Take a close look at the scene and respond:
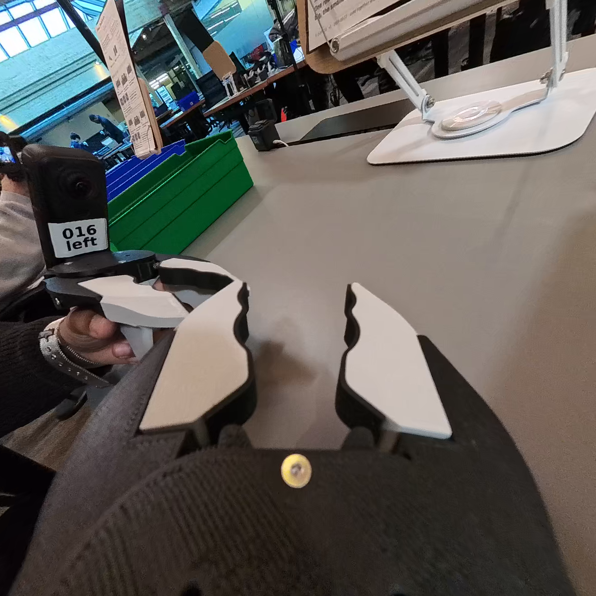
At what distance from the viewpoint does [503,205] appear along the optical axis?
221 mm

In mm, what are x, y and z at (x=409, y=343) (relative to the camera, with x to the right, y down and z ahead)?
(39, 16, 89)

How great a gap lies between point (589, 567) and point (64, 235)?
0.347 m

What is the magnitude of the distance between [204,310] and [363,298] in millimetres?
69

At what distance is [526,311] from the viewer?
0.524ft

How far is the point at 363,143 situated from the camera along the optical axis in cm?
42.6

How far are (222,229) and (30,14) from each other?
724.4 cm

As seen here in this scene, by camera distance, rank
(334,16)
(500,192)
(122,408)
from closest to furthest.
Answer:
(122,408)
(500,192)
(334,16)

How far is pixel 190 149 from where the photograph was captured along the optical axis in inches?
22.92

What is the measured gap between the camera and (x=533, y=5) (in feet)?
4.215

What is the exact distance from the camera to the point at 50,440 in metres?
1.398

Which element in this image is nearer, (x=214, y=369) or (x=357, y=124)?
(x=214, y=369)

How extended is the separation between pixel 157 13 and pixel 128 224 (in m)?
7.147

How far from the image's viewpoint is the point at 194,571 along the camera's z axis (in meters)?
0.038

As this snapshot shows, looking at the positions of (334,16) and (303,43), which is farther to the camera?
(303,43)

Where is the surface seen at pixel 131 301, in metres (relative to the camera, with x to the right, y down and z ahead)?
(-0.096, 0.002, 0.145)

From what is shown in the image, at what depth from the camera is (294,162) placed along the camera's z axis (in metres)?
0.512
